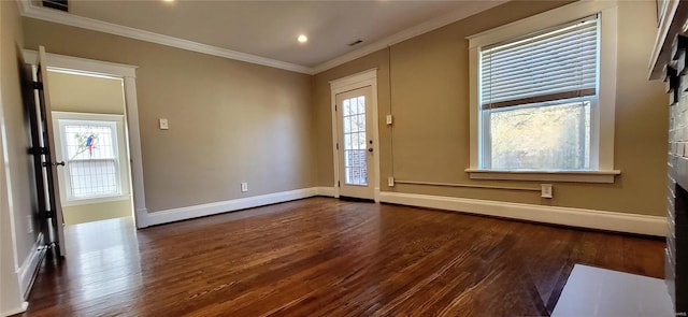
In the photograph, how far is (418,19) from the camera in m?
3.37

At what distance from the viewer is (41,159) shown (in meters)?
2.64

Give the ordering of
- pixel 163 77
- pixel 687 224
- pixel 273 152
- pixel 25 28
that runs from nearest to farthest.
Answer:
pixel 687 224
pixel 25 28
pixel 163 77
pixel 273 152

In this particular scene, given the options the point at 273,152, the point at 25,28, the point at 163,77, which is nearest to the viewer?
the point at 25,28

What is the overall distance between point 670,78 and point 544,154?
157cm

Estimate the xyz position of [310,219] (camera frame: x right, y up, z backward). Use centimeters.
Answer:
(-40, -72, -335)

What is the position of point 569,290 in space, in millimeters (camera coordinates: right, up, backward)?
(1192, -700, -1503)

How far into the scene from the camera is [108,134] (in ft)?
18.2

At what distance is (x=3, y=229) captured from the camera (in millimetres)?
1454

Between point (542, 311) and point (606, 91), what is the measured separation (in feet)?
6.86

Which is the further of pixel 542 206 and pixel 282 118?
pixel 282 118

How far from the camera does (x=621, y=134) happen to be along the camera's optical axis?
2.35 m

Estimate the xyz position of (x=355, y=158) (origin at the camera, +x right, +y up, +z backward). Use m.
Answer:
(0.18, 0.00, -4.59)

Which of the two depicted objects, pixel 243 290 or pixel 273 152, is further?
pixel 273 152

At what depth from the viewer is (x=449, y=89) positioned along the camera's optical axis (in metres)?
3.36

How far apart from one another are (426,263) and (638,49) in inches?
94.4

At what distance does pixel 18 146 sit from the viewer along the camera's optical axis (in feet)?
6.63

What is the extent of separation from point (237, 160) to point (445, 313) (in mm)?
3556

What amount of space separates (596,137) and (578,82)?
509mm

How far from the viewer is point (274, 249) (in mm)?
2344

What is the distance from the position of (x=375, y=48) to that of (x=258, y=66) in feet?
5.94

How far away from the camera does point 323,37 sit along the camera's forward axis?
371cm

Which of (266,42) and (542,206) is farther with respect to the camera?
(266,42)
